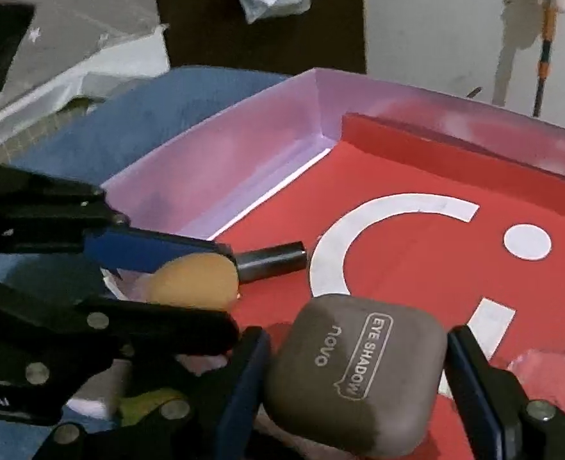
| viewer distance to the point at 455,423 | 14.7 centimetres. |
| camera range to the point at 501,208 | 24.1 centimetres. |
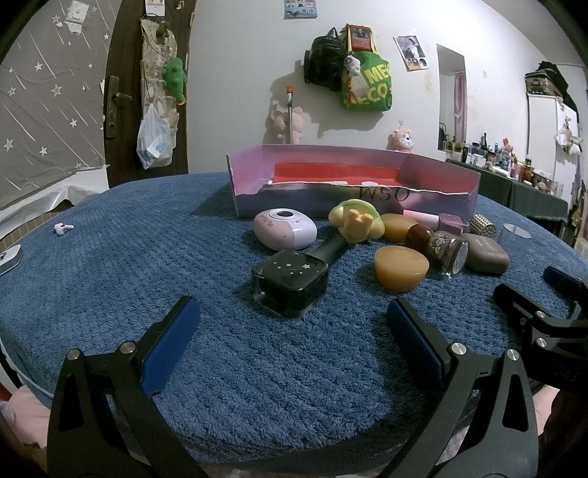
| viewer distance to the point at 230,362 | 8.4 centimetres. |
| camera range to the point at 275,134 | 129.5 centimetres. |
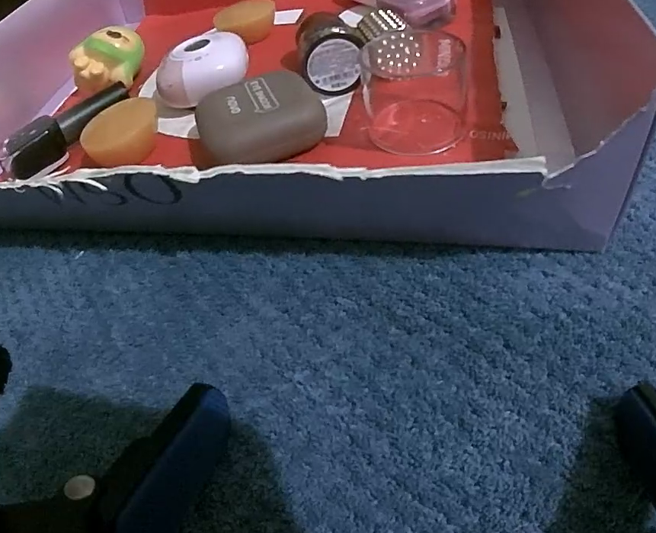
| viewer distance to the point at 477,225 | 12.3 centimetres. |
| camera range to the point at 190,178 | 11.8 centimetres. |
